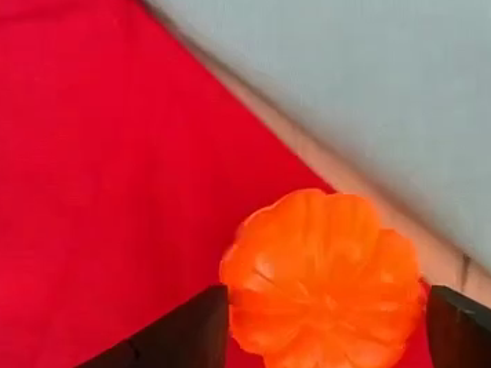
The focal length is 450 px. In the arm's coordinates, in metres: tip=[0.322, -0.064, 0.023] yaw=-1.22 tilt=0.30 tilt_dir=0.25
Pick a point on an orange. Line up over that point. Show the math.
Orange: at (322, 290)
Spot straight below the gripper: (322, 304)
Gap right in the image ~ 0.000 m
Gap up in the image ~ 0.005 m
Image right, in the arm's axes = (cos(yaw), sin(yaw)) = (cos(-1.22), sin(-1.22)) = (0.344, -0.939)
Image up, in the arm's axes = (-sin(yaw), cos(yaw)) = (0.939, 0.344)
Move = gap right * image right + gap up * image up = 0.000 * (0.344, -0.939) + 0.005 * (0.939, 0.344) = (0.005, 0.002) m
New position = tip + move = (0.322, -0.064) + (0.005, 0.002) = (0.327, -0.062) m
Length of the move = sqrt(0.005**2 + 0.002**2) = 0.005 m
Lined up before moving (within 0.02 m)? 0.005 < 0.02, so yes
